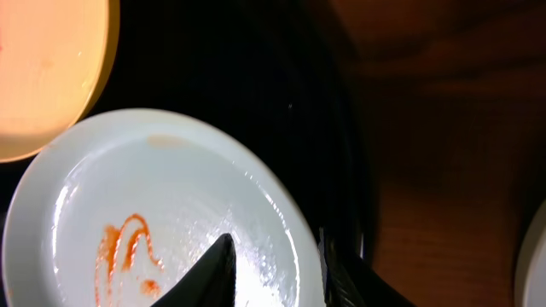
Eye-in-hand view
What offset, measured in the gripper's frame, separates the fingertips from the pale yellow plate at (57, 32)? Answer: left 0.119 m; up 0.068 m; forward 0.094 m
